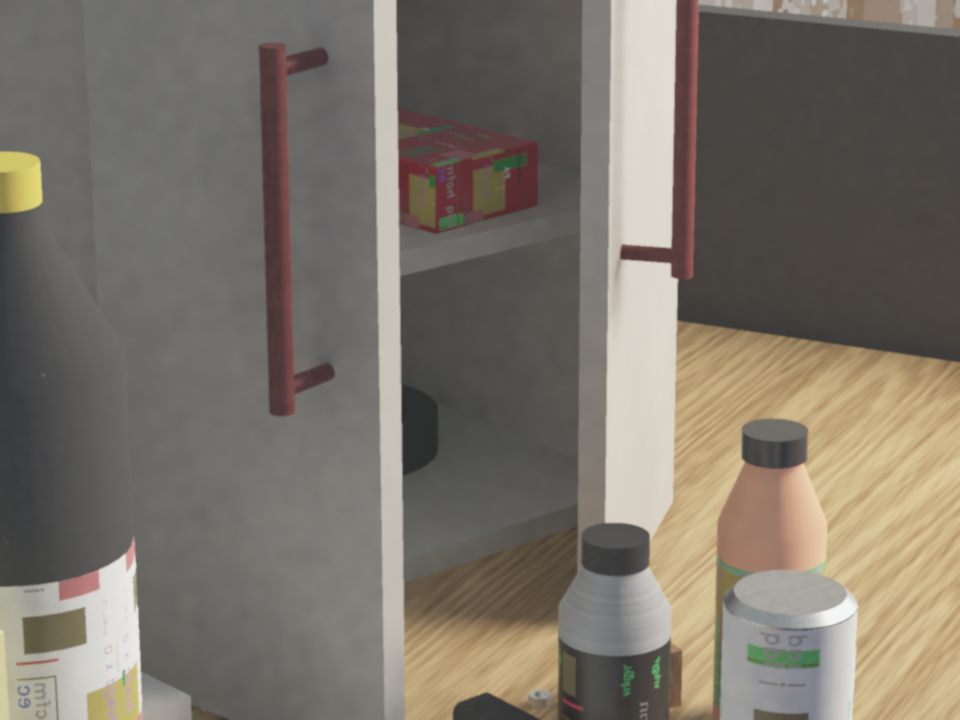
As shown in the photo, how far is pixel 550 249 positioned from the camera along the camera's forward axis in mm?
1599

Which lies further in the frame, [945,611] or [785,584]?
[945,611]

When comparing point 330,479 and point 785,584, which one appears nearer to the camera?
point 785,584

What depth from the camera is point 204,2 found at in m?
1.219

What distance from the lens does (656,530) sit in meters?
1.553

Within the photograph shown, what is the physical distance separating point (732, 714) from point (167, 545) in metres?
0.311

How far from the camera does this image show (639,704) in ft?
4.095

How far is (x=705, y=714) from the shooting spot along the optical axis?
1338 mm

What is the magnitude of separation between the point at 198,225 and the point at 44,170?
0.117m

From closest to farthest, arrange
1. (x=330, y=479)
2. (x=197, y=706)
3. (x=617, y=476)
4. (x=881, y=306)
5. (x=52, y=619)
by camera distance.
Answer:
(x=52, y=619), (x=330, y=479), (x=197, y=706), (x=617, y=476), (x=881, y=306)

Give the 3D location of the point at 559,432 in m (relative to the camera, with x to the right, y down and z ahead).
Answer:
(0.045, 0.041, 1.627)

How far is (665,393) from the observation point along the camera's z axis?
153.8 centimetres

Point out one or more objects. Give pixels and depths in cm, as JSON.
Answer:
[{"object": "bottle", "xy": [614, 631], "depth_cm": 123.5}]

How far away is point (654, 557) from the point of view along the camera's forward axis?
1517 mm

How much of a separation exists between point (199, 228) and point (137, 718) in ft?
0.749

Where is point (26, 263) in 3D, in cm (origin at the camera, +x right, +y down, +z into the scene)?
(-17.1, -3.6, 107.8)

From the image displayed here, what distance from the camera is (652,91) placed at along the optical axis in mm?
1438

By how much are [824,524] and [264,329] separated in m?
0.266
